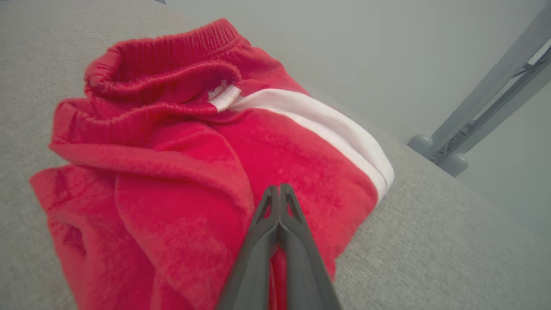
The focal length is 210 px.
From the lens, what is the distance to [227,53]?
0.153m

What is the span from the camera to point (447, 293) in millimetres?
122

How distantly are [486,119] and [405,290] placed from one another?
38.4 centimetres

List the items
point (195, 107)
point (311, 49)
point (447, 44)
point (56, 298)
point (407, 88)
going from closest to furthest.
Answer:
point (56, 298), point (195, 107), point (447, 44), point (407, 88), point (311, 49)

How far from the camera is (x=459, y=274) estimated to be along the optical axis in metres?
0.133

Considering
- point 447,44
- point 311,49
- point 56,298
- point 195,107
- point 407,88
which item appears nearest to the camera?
point 56,298

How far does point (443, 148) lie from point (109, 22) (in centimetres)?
59.6

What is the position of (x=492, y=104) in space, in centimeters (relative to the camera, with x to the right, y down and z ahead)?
(35.3, -8.1, 32.6)

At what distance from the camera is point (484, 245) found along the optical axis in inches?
6.22

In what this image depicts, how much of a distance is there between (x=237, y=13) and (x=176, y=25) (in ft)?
0.877

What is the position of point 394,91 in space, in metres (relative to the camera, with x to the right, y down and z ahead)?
(0.232, -0.121, 0.405)

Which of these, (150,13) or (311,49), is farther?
(311,49)

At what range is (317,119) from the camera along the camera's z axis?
0.158 m

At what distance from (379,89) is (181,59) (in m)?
0.395

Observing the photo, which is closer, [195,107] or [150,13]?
[195,107]

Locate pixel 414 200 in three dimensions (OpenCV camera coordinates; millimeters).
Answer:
(115, 38, 171)

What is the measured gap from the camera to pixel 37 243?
104 mm

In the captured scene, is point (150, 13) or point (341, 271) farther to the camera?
point (150, 13)

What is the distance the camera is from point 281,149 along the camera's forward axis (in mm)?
139

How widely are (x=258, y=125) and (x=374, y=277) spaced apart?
0.385ft

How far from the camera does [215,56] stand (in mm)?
152

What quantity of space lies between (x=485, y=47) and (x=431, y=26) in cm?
8.1

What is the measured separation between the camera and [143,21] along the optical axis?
30.4cm
